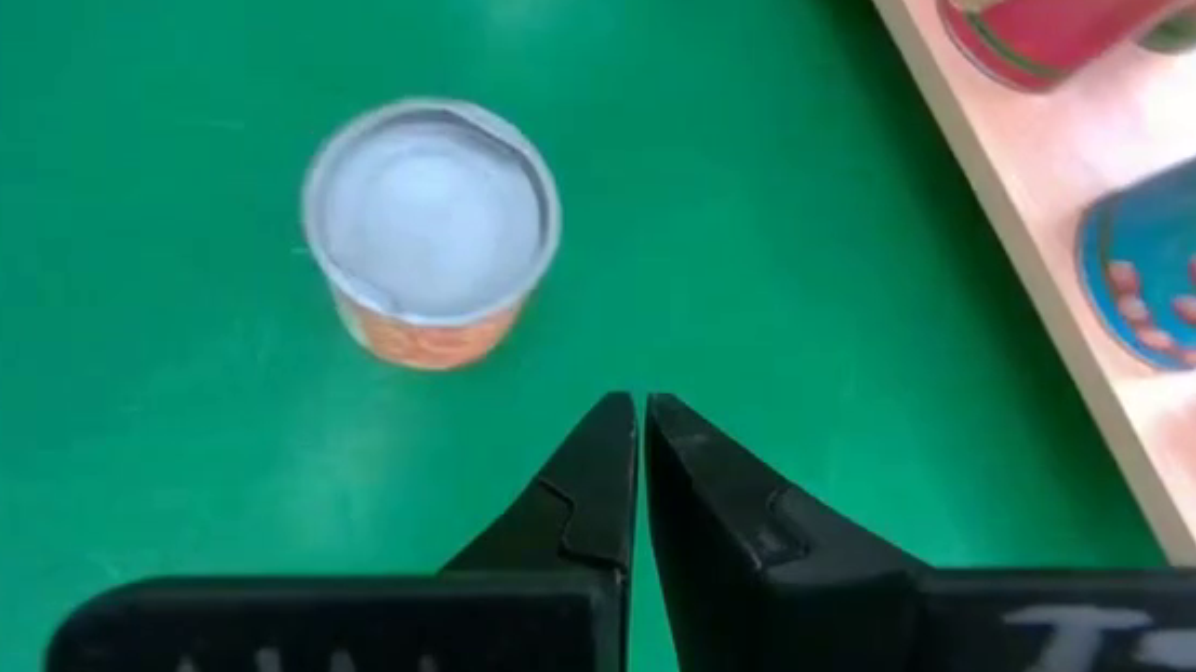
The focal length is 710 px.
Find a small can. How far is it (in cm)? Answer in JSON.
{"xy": [429, 189], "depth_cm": 18.6}
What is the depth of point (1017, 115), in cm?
25.3
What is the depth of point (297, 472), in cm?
20.9
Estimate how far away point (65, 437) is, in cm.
19.8
